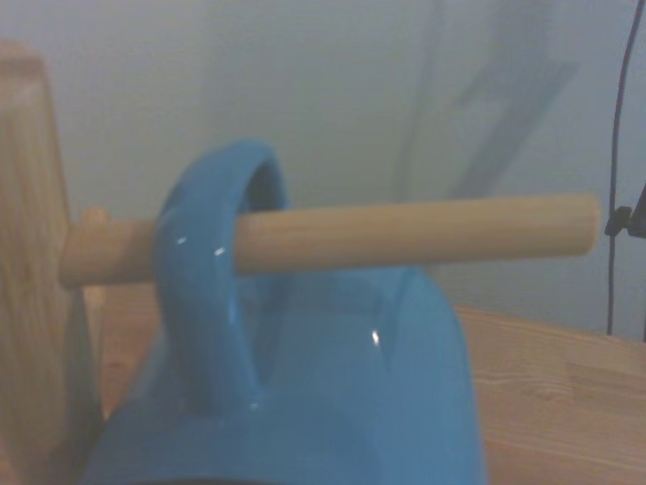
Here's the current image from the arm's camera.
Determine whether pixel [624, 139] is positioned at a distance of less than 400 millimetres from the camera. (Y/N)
N

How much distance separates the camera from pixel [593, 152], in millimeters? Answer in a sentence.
The camera is 768 millimetres from pixel [593, 152].

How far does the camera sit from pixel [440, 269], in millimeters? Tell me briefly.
Roughly 886 millimetres from the viewpoint.

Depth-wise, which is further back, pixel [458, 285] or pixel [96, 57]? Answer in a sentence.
That's pixel [458, 285].

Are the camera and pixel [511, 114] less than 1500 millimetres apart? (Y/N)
Y

